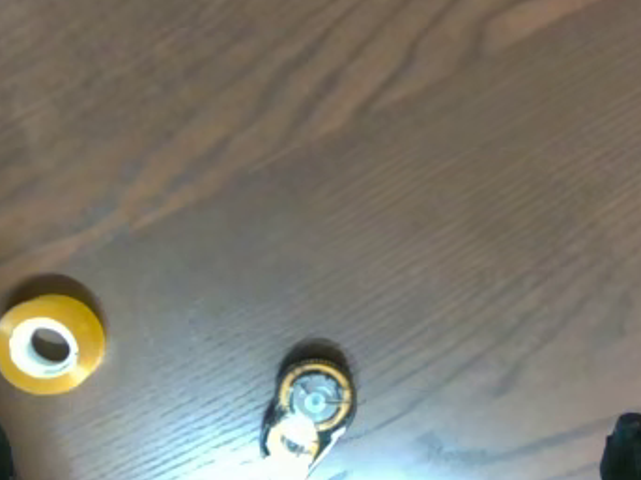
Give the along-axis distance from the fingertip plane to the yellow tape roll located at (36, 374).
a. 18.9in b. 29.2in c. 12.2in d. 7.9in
d
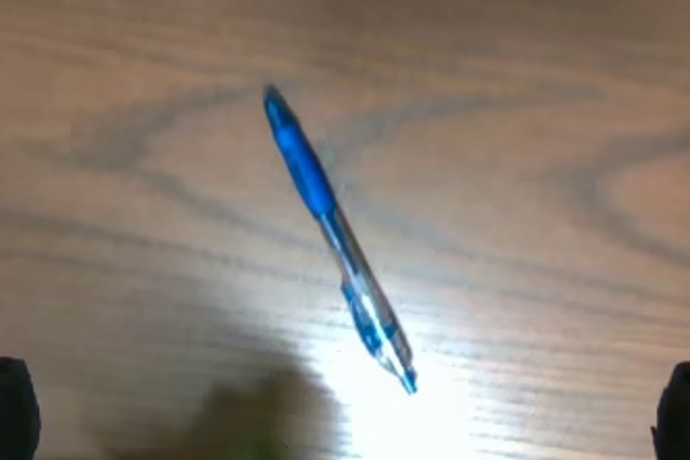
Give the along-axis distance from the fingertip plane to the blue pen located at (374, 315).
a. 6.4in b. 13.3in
a
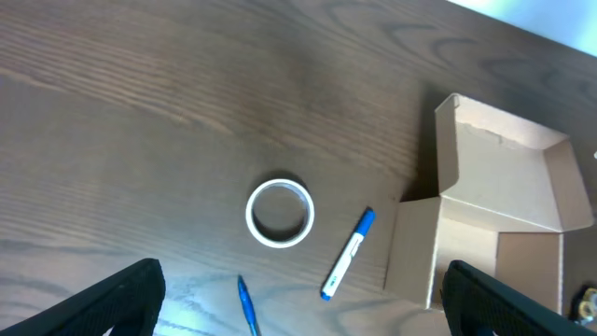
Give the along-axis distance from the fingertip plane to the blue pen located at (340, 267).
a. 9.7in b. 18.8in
a
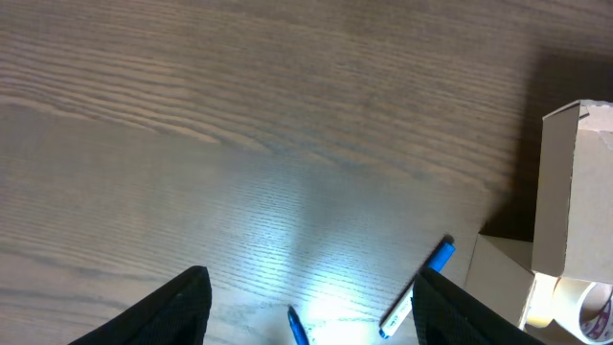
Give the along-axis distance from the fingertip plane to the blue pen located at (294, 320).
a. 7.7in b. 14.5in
a
